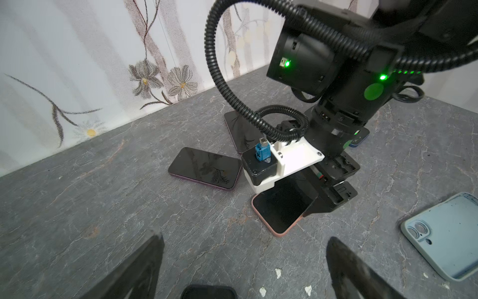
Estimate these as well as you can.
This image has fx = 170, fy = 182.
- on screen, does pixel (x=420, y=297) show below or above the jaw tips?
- below
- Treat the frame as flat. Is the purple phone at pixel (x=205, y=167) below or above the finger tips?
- above
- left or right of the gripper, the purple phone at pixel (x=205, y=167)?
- left
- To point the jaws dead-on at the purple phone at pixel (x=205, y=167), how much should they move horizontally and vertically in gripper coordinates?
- left by 7.8 cm, then down by 10.1 cm
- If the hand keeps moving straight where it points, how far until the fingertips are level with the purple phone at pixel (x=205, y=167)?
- about 23.1 cm
